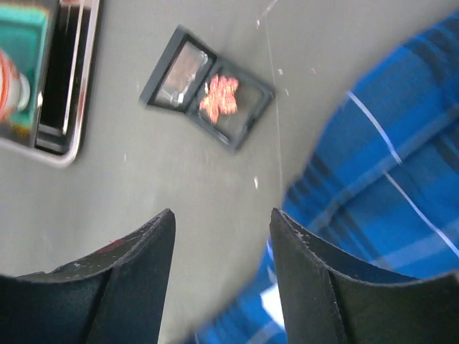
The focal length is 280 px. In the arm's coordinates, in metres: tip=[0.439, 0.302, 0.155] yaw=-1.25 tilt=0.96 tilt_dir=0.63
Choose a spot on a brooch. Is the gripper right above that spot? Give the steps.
Brooch: at (219, 98)
Going straight down, the gripper lands at: (278, 198)
Gap right in the picture ≈ -0.057 m
Gap up in the picture ≈ 0.098 m
Picture right, in the arm's axes = (cos(yaw), sin(yaw)) = (cos(-1.25), sin(-1.25)) = (0.315, -0.949)
Picture up, in the arm's axes = (-sin(yaw), cos(yaw)) = (0.949, 0.315)
Move = gap right × picture right + gap up × picture up = -0.057 × (0.315, -0.949) + 0.098 × (0.949, 0.315) = (0.075, 0.085) m
Target = tip + move = (0.439, 0.302) + (0.075, 0.085) = (0.514, 0.387) m
Distance to move = √(0.075² + 0.085²) = 0.113 m
Lined up (within 0.02 m)? 0.113 ≥ 0.02, so no
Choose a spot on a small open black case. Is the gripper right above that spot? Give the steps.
Small open black case: at (172, 72)
Going straight down, the gripper lands at: (278, 198)
Gap right in the picture ≈ -0.077 m
Gap up in the picture ≈ 0.110 m
Picture right, in the arm's axes = (cos(yaw), sin(yaw)) = (cos(-1.25), sin(-1.25)) = (0.315, -0.949)
Picture up, in the arm's axes = (-sin(yaw), cos(yaw)) = (0.949, 0.315)
Move = gap right × picture right + gap up × picture up = -0.077 × (0.315, -0.949) + 0.110 × (0.949, 0.315) = (0.080, 0.108) m
Target = tip + move = (0.439, 0.302) + (0.080, 0.108) = (0.519, 0.410) m
Distance to move = √(0.080² + 0.108²) = 0.134 m
Lined up (within 0.02 m)? 0.134 ≥ 0.02, so no
